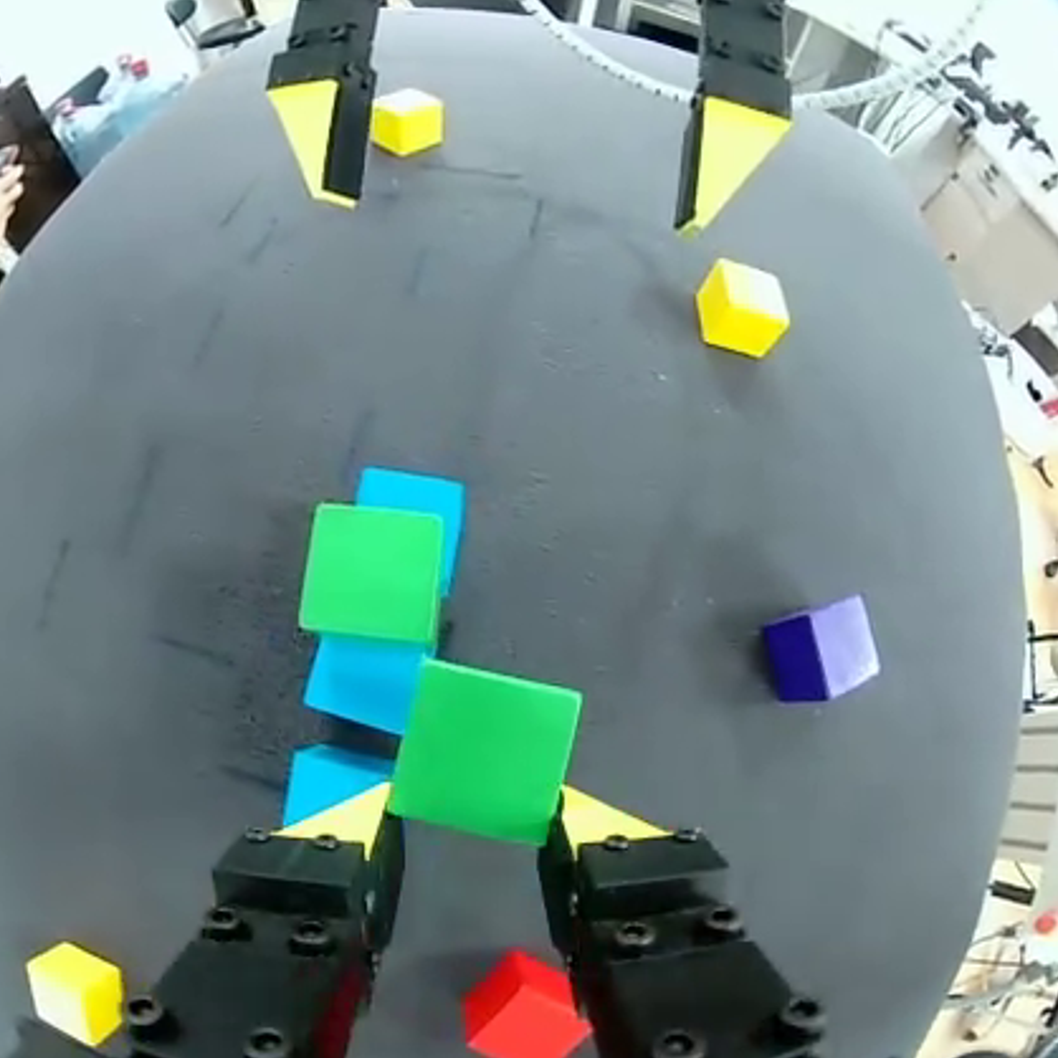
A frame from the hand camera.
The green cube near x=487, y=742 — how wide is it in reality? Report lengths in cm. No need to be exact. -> Roughly 3cm.
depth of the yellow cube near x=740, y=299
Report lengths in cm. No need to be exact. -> Roughly 18cm.
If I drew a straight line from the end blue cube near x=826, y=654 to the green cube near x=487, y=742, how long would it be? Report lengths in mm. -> Roughly 127mm.
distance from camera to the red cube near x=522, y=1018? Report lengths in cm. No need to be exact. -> Roughly 12cm.
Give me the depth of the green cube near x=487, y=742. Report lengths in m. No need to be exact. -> Roughly 0.09m.
